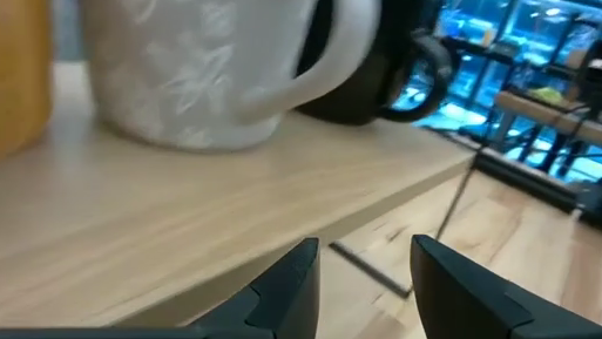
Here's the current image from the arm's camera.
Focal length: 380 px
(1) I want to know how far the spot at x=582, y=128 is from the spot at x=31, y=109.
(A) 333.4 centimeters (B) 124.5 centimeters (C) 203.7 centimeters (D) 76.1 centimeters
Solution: C
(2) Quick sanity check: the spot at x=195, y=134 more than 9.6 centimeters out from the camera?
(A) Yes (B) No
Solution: A
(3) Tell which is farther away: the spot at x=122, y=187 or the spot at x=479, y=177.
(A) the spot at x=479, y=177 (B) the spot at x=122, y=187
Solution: A
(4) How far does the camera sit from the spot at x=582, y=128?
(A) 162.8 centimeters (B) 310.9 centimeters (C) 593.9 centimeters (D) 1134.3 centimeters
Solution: A
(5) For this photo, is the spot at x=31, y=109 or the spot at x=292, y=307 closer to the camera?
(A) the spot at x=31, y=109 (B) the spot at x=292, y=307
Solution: B
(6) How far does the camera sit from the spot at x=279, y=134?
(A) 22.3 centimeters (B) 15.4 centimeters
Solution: A
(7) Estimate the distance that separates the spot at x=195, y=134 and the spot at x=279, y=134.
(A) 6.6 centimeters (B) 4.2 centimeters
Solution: A
